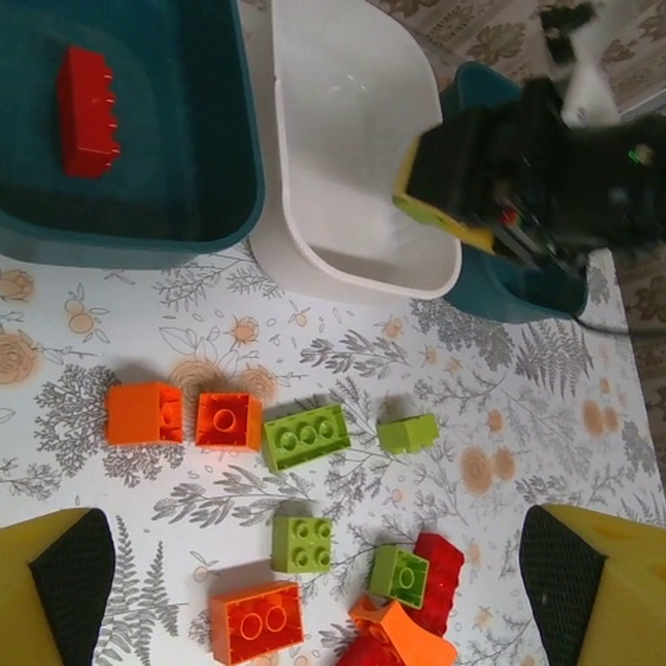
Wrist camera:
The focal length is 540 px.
Hey, can you tell me if the small red lego seen at (89,149) is narrower than 2.2 inches? yes
Measured from the camera's view, what's the offset of the dark teal plastic tub seen at (179,197) from the small red lego seen at (89,149) in left/right, up/down and forward/back? Measure in inches. 1.4 right, then 0.5 down, then 2.3 forward
